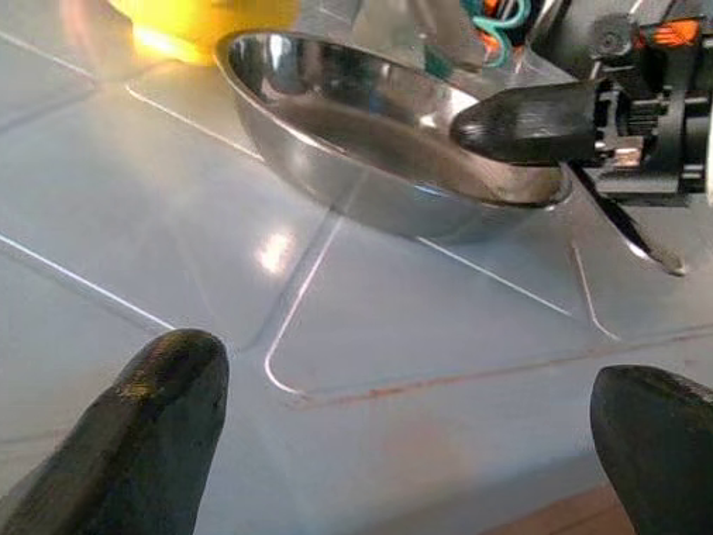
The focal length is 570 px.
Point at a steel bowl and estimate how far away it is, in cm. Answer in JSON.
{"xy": [348, 123], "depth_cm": 27.2}
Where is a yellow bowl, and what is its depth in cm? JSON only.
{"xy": [179, 28], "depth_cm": 26.2}
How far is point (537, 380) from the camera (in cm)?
18.2
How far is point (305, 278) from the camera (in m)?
0.180
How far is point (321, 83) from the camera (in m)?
0.277
